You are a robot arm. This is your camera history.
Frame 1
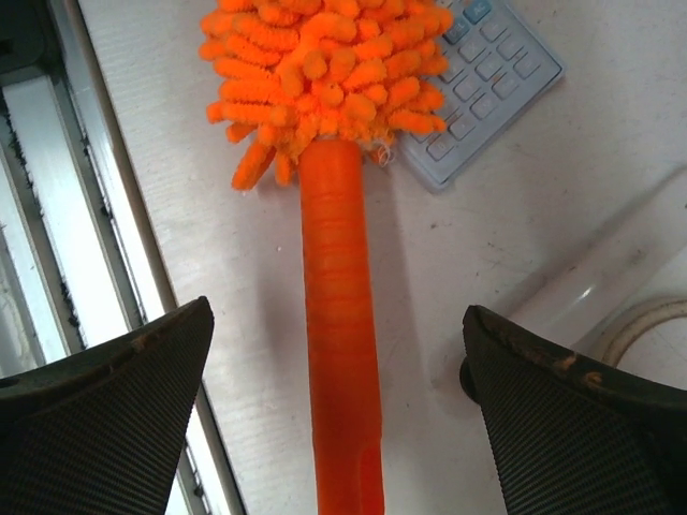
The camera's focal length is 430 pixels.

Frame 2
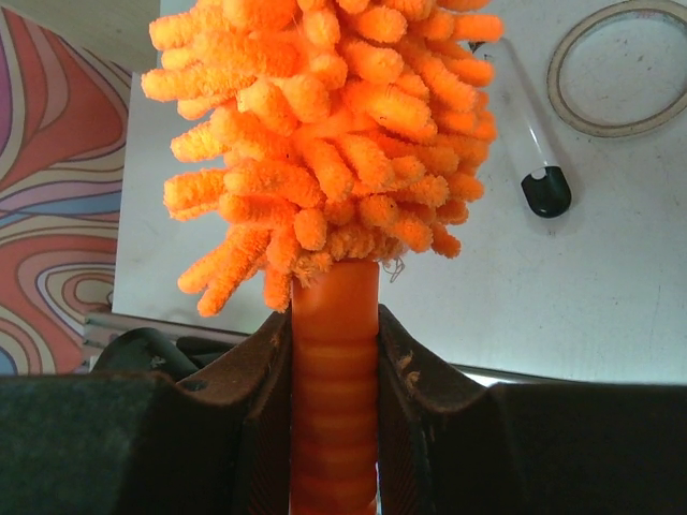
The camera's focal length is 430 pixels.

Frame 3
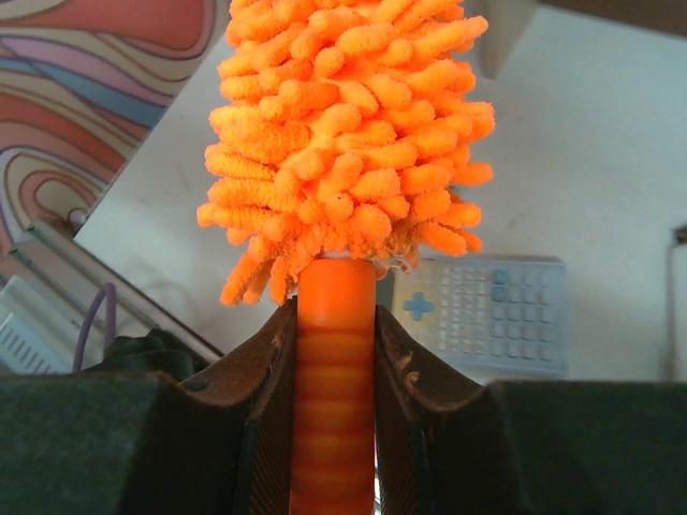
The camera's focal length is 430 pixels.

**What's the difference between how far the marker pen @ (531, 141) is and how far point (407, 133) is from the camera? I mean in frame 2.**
0.199 m.

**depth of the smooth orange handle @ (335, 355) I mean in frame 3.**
0.113 m.

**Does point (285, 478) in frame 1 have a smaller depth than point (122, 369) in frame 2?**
Yes.

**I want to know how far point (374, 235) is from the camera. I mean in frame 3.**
0.111 m.

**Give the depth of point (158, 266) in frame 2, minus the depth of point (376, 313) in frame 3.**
0.405 m.

